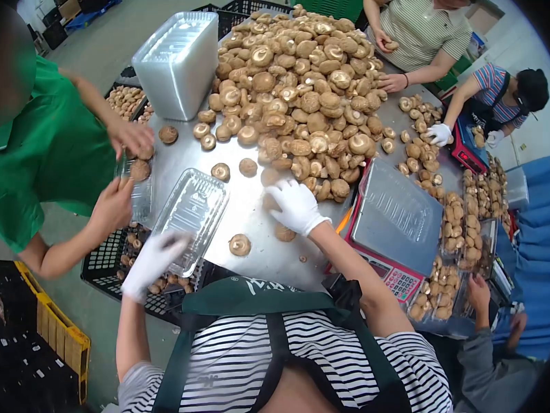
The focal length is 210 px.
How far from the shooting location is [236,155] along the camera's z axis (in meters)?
0.520

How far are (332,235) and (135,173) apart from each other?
1.572 feet

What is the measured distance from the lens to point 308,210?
40.1 cm

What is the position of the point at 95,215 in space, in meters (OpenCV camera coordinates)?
(-0.319, 0.015, 0.276)

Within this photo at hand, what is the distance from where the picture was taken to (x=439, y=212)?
47.8cm

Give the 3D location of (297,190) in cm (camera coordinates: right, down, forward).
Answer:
(4.7, -3.3, 42.9)

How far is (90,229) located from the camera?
0.266 metres

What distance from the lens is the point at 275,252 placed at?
499mm

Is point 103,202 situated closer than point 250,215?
Yes

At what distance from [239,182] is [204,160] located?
0.108m

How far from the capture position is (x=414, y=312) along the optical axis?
1.572 feet

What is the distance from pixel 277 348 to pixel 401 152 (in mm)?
707

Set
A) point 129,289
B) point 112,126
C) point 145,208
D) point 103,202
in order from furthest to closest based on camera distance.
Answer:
1. point 145,208
2. point 112,126
3. point 103,202
4. point 129,289

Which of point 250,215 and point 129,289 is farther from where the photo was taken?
point 250,215

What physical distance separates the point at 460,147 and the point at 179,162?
3.480 ft

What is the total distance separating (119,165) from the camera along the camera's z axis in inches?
17.96

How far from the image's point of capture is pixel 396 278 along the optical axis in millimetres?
464

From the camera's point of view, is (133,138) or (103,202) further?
(133,138)

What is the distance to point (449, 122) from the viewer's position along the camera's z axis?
0.589 meters

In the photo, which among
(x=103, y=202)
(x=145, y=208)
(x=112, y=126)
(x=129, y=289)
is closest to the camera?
(x=129, y=289)

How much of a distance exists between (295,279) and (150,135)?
19.32 inches

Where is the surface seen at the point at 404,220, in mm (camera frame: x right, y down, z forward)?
(322, 34, 451)

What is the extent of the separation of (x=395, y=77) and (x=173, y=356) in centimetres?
98.8
